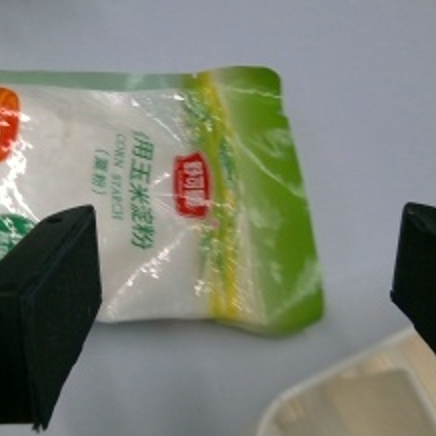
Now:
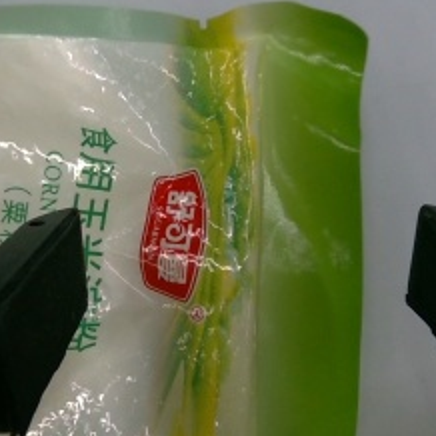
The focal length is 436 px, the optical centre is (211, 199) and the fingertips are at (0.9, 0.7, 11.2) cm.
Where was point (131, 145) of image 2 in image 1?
[159, 138]
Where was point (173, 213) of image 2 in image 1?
[188, 172]
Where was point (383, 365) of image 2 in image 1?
[332, 272]
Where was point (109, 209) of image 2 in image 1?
[151, 169]
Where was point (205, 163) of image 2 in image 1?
[203, 147]
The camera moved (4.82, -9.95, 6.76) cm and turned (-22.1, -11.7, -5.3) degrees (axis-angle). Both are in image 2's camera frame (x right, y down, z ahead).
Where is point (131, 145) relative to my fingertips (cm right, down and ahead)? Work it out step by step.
Match in image 1: (159, 138)
Lens distortion: small
Without the rotation = (159, 138) rotated by (22.1, 11.7, 5.3) degrees = (264, -54)
Disparity in y = -54 - 145 = -199 px
Pixels from centre = -54 - 199 = -253 px
Depth = (focal length * move down - pixels from centre * move ahead) / disparity = (436 * (-9.95) - (-253) * 6.76) / (-199) = (-4338.2 - (-1710.28)) / (-199) = -2627.92 / (-199) = 13.2 cm
Right of the camera = (x - centre x) * depth / focal length = (131 - 211) * 13.2 / 436 = -2.4 cm
Down from the camera = (y - centre y) * depth / focal length = (145 - 199) * 13.2 / 436 = -1.6 cm
Offset = (right, down, depth) - fingertips = (-2.4, -1.6, 13.2) - (0.9, 0.7, 11.2) = (-3.3, -2.3, 2.0) cm
Between the fingers? no
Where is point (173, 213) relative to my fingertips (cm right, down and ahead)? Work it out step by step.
Match in image 1: (188, 172)
Lens distortion: small
Without the rotation = (188, 172) rotated by (22.1, 11.7, 5.3) degrees = (292, -10)
Disparity in y = -10 - 213 = -223 px
Pixels from centre = -10 - 199 = -209 px
Depth = (focal length * move down - pixels from centre * move ahead) / disparity = (436 * (-9.95) - (-209) * 6.76) / (-223) = (-4338.2 - (-1412.84)) / (-223) = -2925.36 / (-223) = 13.1 cm
Right of the camera = (x - centre x) * depth / focal length = (173 - 211) * 13.1 / 436 = -1.1 cm
Down from the camera = (y - centre y) * depth / focal length = (213 - 199) * 13.1 / 436 = 0.4 cm
Offset = (right, down, depth) - fingertips = (-1.1, 0.4, 13.1) - (0.9, 0.7, 11.2) = (-2.0, -0.3, 1.9) cm
Between the fingers? no
